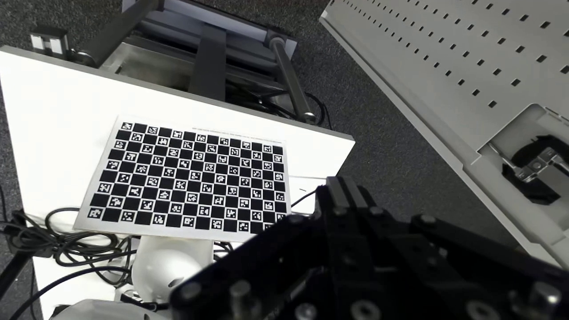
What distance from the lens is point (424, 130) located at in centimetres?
53.4

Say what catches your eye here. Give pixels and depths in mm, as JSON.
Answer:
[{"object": "checkered board", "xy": [191, 178], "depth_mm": 486}]

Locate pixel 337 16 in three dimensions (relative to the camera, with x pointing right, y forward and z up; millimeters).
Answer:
(191, 1012, 476)

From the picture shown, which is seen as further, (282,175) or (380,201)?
(380,201)

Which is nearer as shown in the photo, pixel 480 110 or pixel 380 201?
pixel 480 110

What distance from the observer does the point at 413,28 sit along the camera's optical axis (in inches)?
25.74

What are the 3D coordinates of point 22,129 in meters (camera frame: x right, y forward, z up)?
(-0.434, 0.512, 0.051)

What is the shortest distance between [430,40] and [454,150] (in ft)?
0.827

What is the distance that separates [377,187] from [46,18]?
175.3 cm

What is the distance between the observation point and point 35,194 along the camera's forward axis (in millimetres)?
600

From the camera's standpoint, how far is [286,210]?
50.1 cm

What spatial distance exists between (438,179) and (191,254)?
1849mm

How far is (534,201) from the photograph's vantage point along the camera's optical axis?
0.369m

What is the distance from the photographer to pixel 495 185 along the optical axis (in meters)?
0.412

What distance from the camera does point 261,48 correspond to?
1.165 metres

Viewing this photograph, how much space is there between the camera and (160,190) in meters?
0.457

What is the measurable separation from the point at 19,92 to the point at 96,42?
17.1 centimetres

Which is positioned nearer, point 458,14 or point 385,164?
point 458,14
